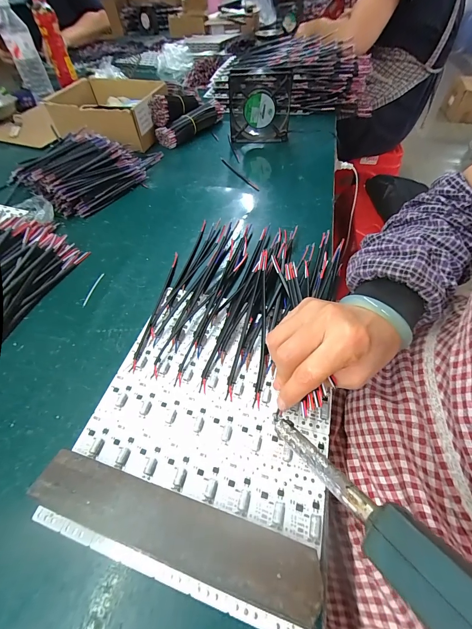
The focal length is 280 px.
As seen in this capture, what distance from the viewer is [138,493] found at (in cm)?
20.6

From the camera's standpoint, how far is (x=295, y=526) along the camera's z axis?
0.684ft

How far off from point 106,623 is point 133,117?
0.696 meters

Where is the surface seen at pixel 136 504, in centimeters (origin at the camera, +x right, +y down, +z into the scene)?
(-6.9, 13.1, 20.1)

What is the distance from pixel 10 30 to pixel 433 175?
2721 mm

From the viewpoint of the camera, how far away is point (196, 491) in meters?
0.222

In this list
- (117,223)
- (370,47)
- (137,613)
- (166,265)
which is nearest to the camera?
(137,613)

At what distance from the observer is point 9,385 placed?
0.280 m

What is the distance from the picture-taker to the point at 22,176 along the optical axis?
0.439 m

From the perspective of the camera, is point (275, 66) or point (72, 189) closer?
point (72, 189)

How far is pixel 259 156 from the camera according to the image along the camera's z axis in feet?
1.958

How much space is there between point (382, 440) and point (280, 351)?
141 millimetres

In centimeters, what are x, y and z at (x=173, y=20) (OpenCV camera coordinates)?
(-42.8, -201.4, 176.7)

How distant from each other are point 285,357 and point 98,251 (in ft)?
1.075

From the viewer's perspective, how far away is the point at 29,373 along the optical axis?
28.7 cm

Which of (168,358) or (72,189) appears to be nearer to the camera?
(168,358)

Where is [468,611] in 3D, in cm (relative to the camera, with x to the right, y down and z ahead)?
(8.4, 10.7, 11.3)

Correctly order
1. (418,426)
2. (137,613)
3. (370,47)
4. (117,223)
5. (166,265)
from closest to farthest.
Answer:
(137,613)
(418,426)
(166,265)
(117,223)
(370,47)

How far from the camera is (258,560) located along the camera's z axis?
7.24 inches

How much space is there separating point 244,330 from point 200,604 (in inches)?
7.98

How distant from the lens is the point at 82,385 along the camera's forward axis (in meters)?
0.277

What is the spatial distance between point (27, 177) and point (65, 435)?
42.5 centimetres

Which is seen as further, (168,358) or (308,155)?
(308,155)
